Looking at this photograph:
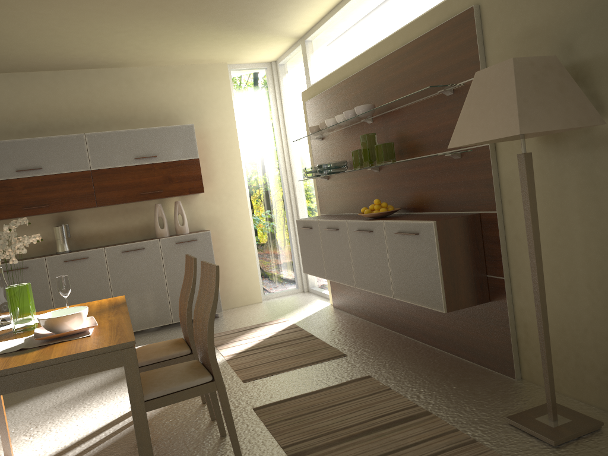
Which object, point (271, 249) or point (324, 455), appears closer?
point (324, 455)

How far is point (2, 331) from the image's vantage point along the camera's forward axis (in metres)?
2.93

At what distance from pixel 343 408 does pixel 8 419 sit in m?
2.45

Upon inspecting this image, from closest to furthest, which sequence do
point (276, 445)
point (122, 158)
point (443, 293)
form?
point (276, 445) → point (443, 293) → point (122, 158)

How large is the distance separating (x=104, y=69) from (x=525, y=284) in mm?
5020

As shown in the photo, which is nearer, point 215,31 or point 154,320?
point 215,31

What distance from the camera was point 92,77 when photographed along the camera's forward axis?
5892 millimetres

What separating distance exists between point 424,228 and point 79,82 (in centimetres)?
444

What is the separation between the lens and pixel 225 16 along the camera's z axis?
189 inches

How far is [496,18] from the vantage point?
2965 mm

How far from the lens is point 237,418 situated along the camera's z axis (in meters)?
3.25

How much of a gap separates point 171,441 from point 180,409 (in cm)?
47

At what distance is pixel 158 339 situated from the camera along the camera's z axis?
215 inches

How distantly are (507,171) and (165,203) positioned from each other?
421cm

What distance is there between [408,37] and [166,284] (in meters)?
3.71

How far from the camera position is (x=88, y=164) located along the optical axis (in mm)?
5580

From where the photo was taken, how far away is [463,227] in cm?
325

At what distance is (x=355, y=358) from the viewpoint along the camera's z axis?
403 centimetres

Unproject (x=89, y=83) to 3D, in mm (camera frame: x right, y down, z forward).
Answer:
(-2398, -1615, 5883)

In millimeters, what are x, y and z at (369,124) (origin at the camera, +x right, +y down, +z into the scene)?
(551, -870, 4421)

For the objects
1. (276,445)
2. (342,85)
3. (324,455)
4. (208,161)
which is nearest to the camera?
(324,455)

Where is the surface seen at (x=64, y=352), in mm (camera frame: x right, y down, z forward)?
(-1026, 532, 2254)

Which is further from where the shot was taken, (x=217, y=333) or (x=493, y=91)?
(x=217, y=333)
